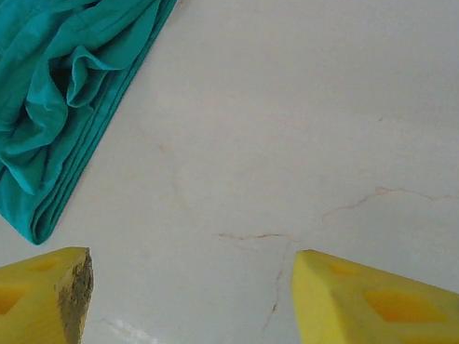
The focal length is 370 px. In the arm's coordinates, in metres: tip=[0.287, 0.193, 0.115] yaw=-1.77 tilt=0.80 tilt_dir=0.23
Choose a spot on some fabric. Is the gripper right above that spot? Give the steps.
Fabric: at (34, 26)
Where the gripper would land: (272, 247)
Error right in the image ≈ -0.132 m
Error up in the image ≈ 0.133 m
Image right, in the arm's axes = (cos(yaw), sin(yaw)) = (cos(-1.77), sin(-1.77)) = (-0.198, -0.980)
Image up, in the arm's axes = (-sin(yaw), cos(yaw)) = (0.980, -0.198)
Move = error right * image right + error up * image up = -0.132 * (-0.198, -0.980) + 0.133 * (0.980, -0.198) = (0.156, 0.103) m
Goal = tip + move = (0.287, 0.193) + (0.156, 0.103) = (0.443, 0.296) m
Distance to move = sqrt(0.156^2 + 0.103^2) = 0.187 m
Lined up (within 0.02 m)? 0.187 >= 0.02, so no
